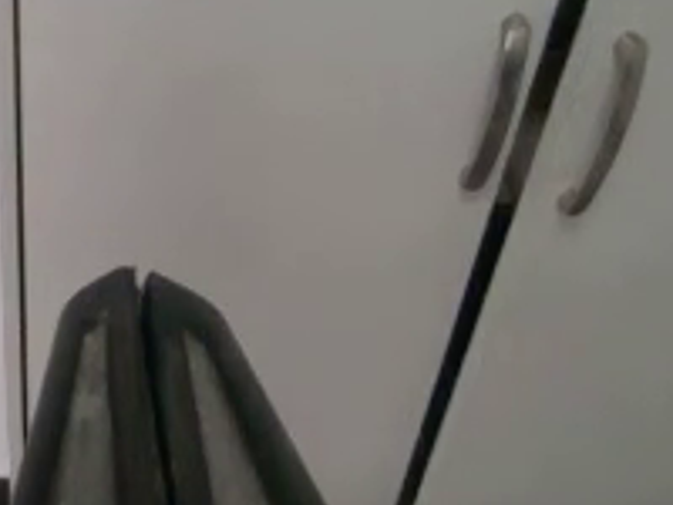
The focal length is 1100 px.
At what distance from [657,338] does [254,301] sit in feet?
0.916

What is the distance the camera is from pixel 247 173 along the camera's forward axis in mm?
644

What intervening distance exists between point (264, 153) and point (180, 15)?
3.94 inches

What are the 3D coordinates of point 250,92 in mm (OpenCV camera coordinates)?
(-48, -86, 612)

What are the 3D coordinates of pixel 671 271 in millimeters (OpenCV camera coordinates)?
(202, 14, 772)

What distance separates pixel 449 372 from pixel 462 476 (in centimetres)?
10.8

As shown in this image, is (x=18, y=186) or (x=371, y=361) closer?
(x=18, y=186)

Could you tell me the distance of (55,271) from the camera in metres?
0.648

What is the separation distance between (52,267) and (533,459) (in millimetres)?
403

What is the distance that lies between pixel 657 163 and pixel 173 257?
285mm

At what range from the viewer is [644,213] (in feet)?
2.413

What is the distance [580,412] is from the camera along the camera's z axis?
2.754ft

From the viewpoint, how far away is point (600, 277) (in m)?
0.760

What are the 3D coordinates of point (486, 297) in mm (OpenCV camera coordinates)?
(91, 30, 757)

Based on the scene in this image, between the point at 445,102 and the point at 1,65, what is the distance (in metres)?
0.244

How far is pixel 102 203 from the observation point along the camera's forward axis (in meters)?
0.632

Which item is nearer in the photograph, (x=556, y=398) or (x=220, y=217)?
(x=220, y=217)

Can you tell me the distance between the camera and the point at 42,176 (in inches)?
23.97

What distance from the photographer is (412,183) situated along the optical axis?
2.215 ft

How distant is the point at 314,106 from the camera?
0.629 m
